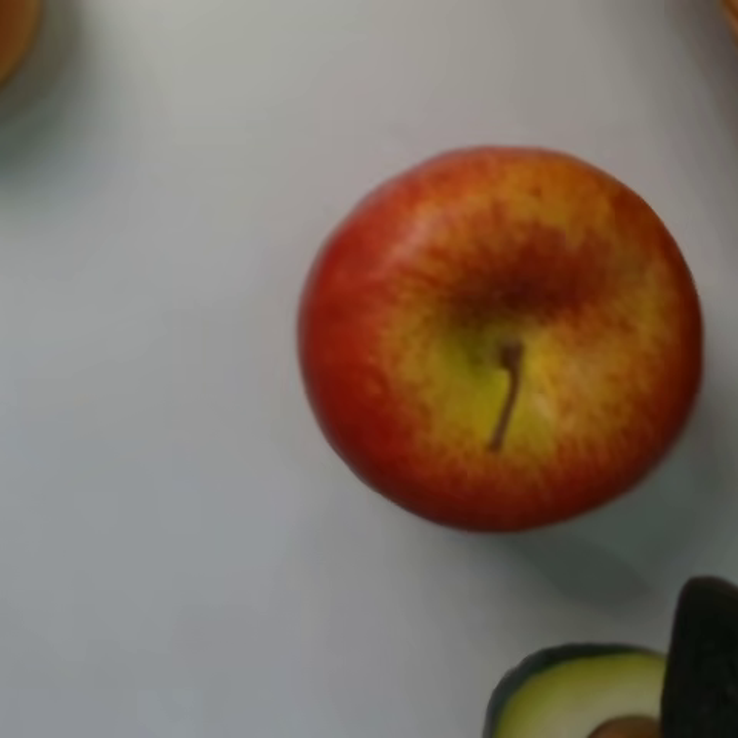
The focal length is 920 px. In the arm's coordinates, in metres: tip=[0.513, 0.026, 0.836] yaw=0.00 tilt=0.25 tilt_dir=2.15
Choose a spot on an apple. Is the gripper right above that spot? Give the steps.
Apple: at (501, 340)
Going straight down, the gripper lands at: (336, 471)
Gap right in the image ≈ 0.030 m
Gap up in the image ≈ 0.028 m
Image right, in the arm's axes = (cos(yaw), sin(yaw)) = (cos(0.00), sin(0.00)) = (1.000, 0.000)
Image up, in the arm's axes = (-sin(yaw), cos(yaw)) = (0.000, 1.000)
Move = gap right × image right + gap up × image up = 0.030 × (1.000, 0.000) + 0.028 × (0.000, 1.000) = (0.030, 0.028) m
Goal = tip + move = (0.513, 0.026) + (0.030, 0.028) = (0.543, 0.054) m
Distance to move = √(0.030² + 0.028²) = 0.041 m
Lined up (within 0.02 m)? 0.041 ≥ 0.02, so no
